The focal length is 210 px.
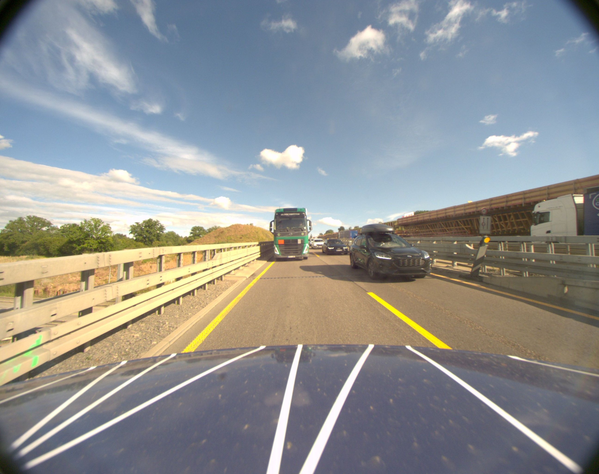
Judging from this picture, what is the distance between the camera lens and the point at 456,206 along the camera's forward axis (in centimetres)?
2946

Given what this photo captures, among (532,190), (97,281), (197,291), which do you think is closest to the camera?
(97,281)

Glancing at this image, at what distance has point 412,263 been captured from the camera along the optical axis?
6834 mm

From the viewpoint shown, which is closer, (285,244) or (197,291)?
(197,291)

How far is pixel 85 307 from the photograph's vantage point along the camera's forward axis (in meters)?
2.54

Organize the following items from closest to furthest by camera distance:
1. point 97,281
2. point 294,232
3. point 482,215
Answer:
point 97,281 → point 294,232 → point 482,215

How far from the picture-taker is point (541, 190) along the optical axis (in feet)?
63.5

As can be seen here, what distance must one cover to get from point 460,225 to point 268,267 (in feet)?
106

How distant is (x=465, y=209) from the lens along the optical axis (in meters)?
27.9

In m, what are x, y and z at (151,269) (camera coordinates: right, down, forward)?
(-2.84, 0.58, 4.01)

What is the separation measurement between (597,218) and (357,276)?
1498 centimetres

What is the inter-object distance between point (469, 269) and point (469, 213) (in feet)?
78.9

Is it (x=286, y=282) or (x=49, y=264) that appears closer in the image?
(x=286, y=282)

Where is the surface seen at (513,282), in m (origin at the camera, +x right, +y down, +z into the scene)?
(6.70, 1.35, 6.64)

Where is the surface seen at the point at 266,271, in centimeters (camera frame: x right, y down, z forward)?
(-176, 164, 1070)

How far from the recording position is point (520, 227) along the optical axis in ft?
76.7

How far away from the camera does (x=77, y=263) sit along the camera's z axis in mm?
55147

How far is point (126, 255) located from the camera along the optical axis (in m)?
56.5

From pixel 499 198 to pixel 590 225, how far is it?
12811 mm

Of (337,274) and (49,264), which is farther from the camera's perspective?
(49,264)

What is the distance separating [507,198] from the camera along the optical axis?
2242 centimetres

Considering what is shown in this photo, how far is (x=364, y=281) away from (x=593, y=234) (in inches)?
597

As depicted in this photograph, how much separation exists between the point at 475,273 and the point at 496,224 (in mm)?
28732
